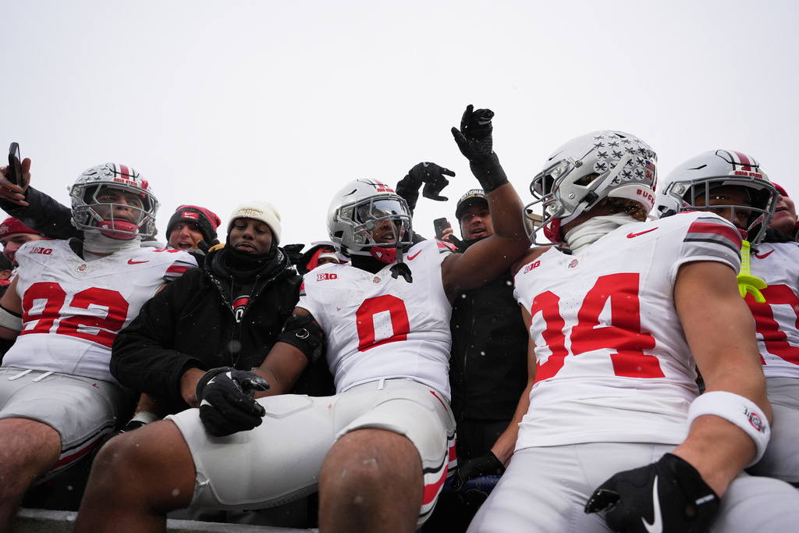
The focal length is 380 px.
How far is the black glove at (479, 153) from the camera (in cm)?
112.0
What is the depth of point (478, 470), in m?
1.065
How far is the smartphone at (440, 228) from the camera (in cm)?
200.0
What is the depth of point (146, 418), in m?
1.170
